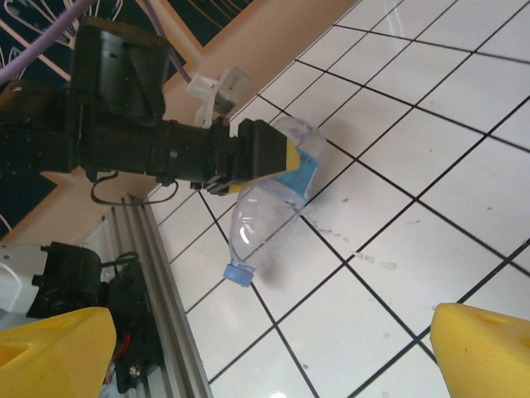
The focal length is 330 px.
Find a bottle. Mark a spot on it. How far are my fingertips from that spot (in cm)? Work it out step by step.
Where the fingertips would meet: at (272, 323), depth ≈ 9.3 cm
Bottle: at (269, 205), depth ≈ 38.0 cm
Forward = object depth - fingertip depth = 38.0 - 9.3 = 28.7 cm
Right of the fingertips ≈ 0.3 cm
Down from the fingertips ≈ -3.1 cm
Total distance = sqrt(forward^2 + right^2 + down^2) = sqrt(28.7^2 + 0.3^2 + (-3.1)^2) = 28.9 cm
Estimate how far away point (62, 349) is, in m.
0.071
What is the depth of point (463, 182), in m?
0.325
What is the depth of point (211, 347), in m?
0.378
